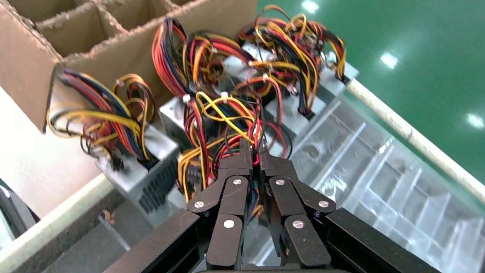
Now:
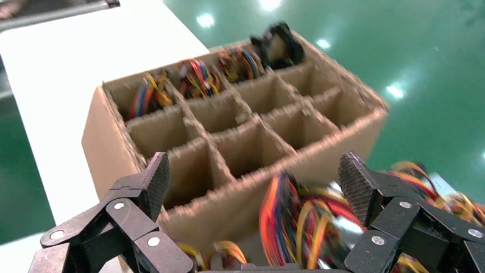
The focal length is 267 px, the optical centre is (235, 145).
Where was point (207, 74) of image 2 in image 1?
out of view
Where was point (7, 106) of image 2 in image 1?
out of view
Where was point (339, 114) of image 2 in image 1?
out of view
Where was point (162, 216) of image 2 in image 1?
[60, 59]
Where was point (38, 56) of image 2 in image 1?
out of view
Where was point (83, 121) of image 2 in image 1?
out of view
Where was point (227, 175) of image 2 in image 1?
[119, 28]
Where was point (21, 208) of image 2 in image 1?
out of view
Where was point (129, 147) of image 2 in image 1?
[8, 6]
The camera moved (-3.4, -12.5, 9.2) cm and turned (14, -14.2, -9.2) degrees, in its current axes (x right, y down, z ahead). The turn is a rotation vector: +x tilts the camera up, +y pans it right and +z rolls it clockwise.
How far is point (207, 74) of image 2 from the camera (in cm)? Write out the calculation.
In image 1: out of view, so can't triangulate
Depth by eye ≈ 42.5 cm
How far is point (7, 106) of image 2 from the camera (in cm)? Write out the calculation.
In image 1: out of view, so can't triangulate
Depth by eye ≈ 176.6 cm
